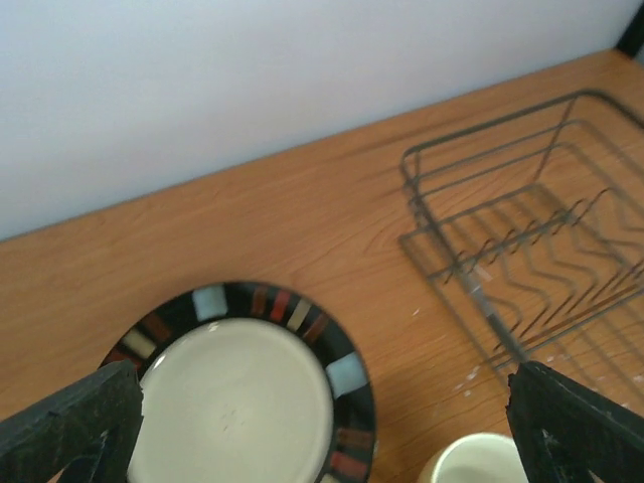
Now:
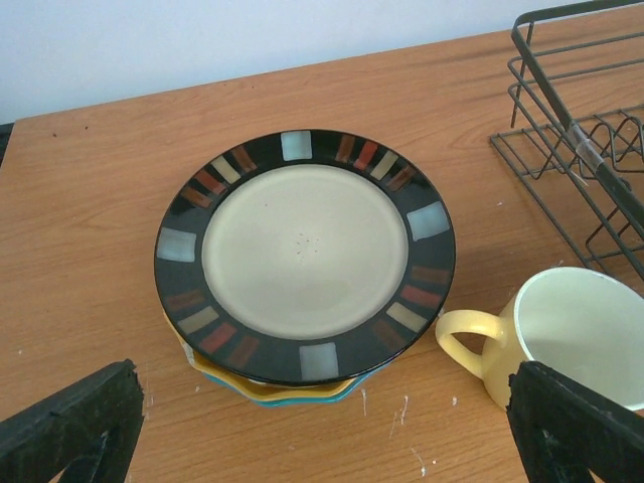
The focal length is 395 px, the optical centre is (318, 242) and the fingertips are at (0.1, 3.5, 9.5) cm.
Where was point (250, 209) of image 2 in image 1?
[170, 383]
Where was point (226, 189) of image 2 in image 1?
[142, 366]
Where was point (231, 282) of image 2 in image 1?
[156, 472]
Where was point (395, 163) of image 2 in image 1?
[309, 312]
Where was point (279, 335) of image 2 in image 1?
out of view
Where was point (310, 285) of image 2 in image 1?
[240, 466]
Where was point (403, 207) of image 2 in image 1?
[323, 358]
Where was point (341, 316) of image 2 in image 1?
out of view
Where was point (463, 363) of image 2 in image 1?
out of view
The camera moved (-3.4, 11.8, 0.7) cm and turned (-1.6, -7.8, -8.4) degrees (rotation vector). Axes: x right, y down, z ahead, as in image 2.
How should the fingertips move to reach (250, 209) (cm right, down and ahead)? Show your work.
Same point in image 1: (170, 383)
Lens distortion: small
With the camera's turn undone = (170, 383) rotated by (1.6, 7.8, 8.4) degrees = (213, 347)
Shift in y = 347 - 209 = 138 px
Pixels from centre = 347 - 242 = 105 px
Depth = (focal length × move down - pixels from centre × move ahead) / shift = (395 × 11.8 - 105 × 0.7) / 138 = (4661 - 73.5) / 138 = 4587.5 / 138 = 33.2 cm
Right of the camera = (x - centre x) × depth / focal length = (250 - 318) × 33.2 / 395 = -5.7 cm
Down from the camera = (y - centre y) × depth / focal length = (209 - 242) × 33.2 / 395 = -2.8 cm
Offset = (right, down, depth) - fingertips = (-5.7, -2.8, 33.2) - (0.1, 3.5, 9.5) = (-5.8, -6.3, 23.7) cm
Between the fingers? no
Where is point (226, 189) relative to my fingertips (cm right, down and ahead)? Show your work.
Same point in image 1: (142, 366)
Lens distortion: small
With the camera's turn undone = (142, 366) rotated by (1.6, 7.8, 8.4) degrees = (190, 326)
Shift in y = 326 - 189 = 137 px
Pixels from centre = 326 - 242 = 84 px
Depth = (focal length × move down - pixels from centre × move ahead) / shift = (395 × 11.8 - 84 × 0.7) / 137 = (4661 - 58.8) / 137 = 4602.2 / 137 = 33.6 cm
Right of the camera = (x - centre x) × depth / focal length = (226 - 318) × 33.6 / 395 = -7.8 cm
Down from the camera = (y - centre y) × depth / focal length = (189 - 242) × 33.6 / 395 = -4.5 cm
Offset = (right, down, depth) - fingertips = (-7.8, -4.5, 33.6) - (0.1, 3.5, 9.5) = (-7.9, -8.0, 24.1) cm
Between the fingers? no
